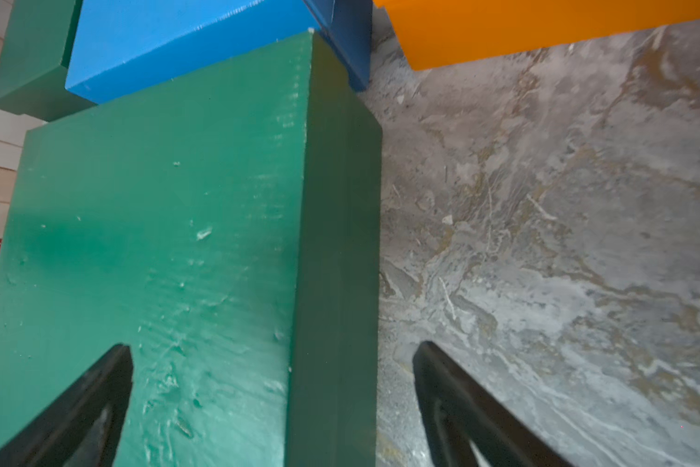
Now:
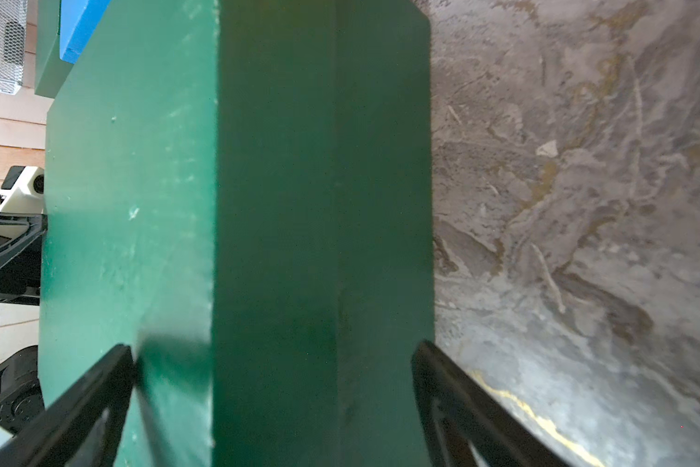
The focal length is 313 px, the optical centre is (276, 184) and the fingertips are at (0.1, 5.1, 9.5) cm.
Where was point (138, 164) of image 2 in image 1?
[218, 202]
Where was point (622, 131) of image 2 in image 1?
[483, 214]
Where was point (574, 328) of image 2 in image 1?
[460, 328]
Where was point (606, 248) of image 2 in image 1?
[476, 280]
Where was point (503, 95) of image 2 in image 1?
[425, 184]
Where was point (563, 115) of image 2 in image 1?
[456, 201]
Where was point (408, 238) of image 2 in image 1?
[367, 271]
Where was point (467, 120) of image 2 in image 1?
[403, 195]
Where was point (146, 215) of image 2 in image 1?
[222, 236]
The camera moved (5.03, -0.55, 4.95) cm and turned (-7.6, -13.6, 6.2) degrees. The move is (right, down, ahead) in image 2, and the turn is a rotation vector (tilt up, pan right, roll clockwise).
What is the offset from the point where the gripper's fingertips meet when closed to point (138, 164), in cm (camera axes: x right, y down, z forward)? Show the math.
Same point in image 1: (218, 202)
Lens distortion: small
Corrected for the turn = (218, 202) rotated by (7.6, 13.6, -6.2) degrees = (293, 162)
Disparity in x = 293 - 138 = 155 px
Pixels from centre = 293 - 276 = 17 px
Depth = (focal length * move right - pixels from centre * move ahead) / disparity = (313 * 5.03 - 17 * 4.95) / 155 = (1574.39 - 84.15) / 155 = 1490.24 / 155 = 9.6 cm
Right of the camera = (x - centre x) * depth / focal length = (138 - 276) * 9.6 / 313 = -4.2 cm
Down from the camera = (y - centre y) * depth / focal length = (164 - 184) * 9.6 / 313 = -0.6 cm
From the fingertips = (right, down, depth) - fingertips = (-4.2, -0.6, 9.6) - (0.1, 5.1, 9.5) = (-4.3, -5.7, 0.1) cm
Between the fingers? no
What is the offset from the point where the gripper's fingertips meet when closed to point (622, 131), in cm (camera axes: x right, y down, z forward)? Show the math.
Same point in image 1: (483, 214)
Lens distortion: small, but non-square pixels can throw off triangulation
Depth by eye ~ 10.4 cm
Right of the camera ~ 11.5 cm
Down from the camera ~ -1.6 cm
From the fingertips = (right, down, depth) - fingertips = (11.5, -1.6, 10.4) - (0.1, 5.1, 9.5) = (11.4, -6.7, 0.9) cm
Between the fingers? no
